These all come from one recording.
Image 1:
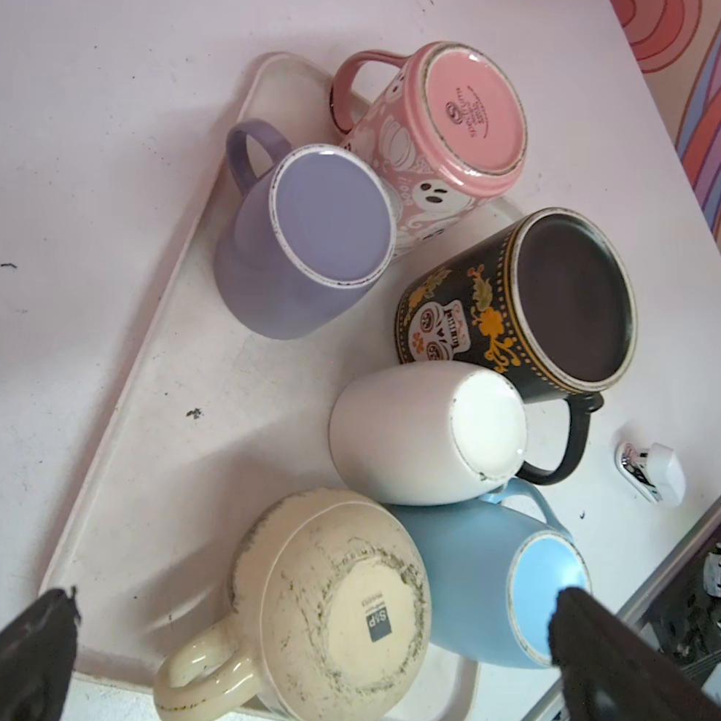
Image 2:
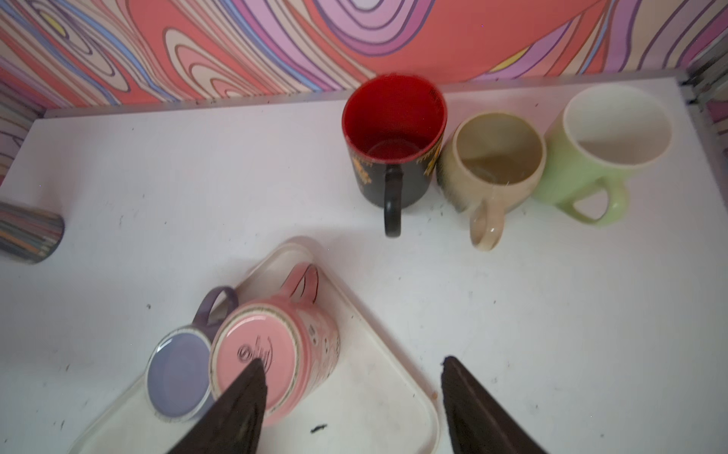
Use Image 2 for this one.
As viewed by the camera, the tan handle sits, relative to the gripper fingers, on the right.
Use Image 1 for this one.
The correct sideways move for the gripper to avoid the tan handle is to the right.
